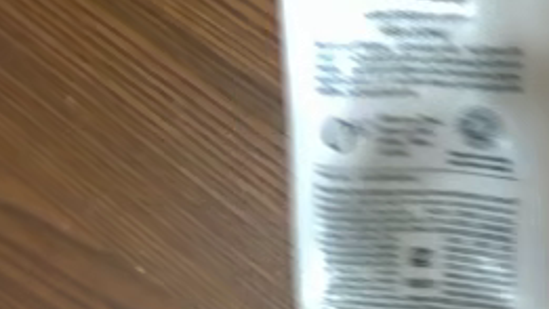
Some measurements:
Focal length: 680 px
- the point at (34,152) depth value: 9 inches.
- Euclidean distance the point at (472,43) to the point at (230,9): 3 inches.
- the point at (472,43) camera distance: 5 inches.
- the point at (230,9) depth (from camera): 7 inches.
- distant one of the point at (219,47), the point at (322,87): The point at (219,47).
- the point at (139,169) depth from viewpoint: 9 inches.
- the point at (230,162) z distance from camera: 8 inches.
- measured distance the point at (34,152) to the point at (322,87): 6 inches.
